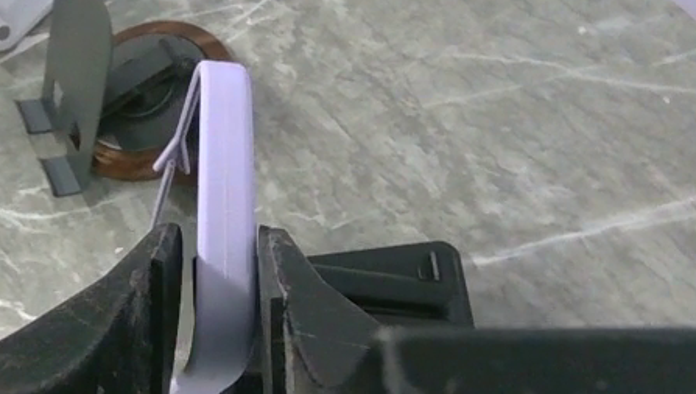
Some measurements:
1. Find out if pixel (611,293) is farther than 20 in from the camera
(yes/no)
No
2. How far away does pixel (558,299) sit from the point where this was shot?
About 11.1 in
3. Estimate how far from the lens pixel (112,259) is.
About 12.0 in
4. Of pixel (580,271) and pixel (214,72), which one is farther from the camera?
Pixel (580,271)
5. Compare pixel (210,94) with pixel (136,369): which one is closer to the camera?
Pixel (136,369)
6. Now find how far pixel (611,293) is from pixel (580,271).
About 0.5 in
